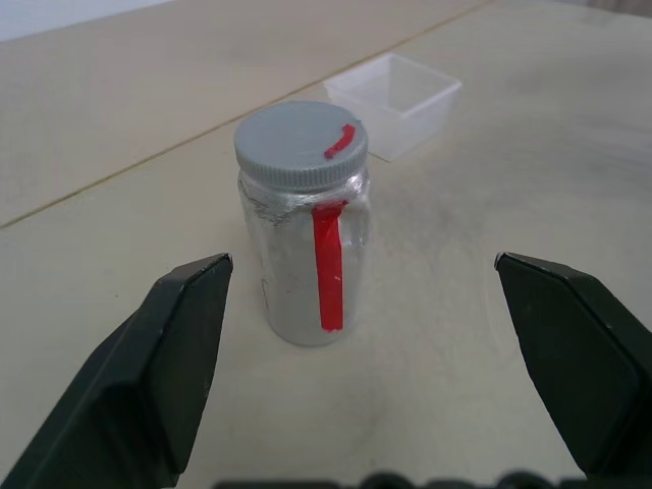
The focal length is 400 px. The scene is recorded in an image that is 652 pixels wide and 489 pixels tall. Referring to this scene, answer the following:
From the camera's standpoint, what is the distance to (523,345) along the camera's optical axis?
92 mm

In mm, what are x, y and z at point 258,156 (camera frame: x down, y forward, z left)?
(-29, 129, 22)

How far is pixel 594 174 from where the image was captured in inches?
11.37

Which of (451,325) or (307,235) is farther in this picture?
(451,325)

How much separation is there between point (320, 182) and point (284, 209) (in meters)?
0.016

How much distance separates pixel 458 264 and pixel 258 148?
0.149m

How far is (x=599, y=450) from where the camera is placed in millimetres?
68

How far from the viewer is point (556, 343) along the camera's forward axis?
0.079m

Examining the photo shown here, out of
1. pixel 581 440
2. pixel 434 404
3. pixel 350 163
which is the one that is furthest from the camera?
pixel 434 404

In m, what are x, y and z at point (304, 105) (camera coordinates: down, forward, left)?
(-0.052, 0.149, 0.008)

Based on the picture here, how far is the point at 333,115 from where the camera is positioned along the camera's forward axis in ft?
0.472

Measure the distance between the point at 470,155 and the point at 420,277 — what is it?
132mm

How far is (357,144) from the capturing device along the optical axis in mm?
132

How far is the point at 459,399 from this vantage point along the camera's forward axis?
17.9 cm

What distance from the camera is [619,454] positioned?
6.4 centimetres

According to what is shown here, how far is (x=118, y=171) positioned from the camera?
11.32 inches

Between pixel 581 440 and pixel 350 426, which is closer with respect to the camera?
pixel 581 440

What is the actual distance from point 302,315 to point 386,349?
48 millimetres

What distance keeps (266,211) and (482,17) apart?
522mm

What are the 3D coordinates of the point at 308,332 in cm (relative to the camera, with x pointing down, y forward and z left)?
(4.0, 18.8, 0.8)

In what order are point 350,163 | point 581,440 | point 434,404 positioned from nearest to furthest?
point 581,440, point 350,163, point 434,404

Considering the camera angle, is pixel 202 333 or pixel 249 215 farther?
pixel 249 215
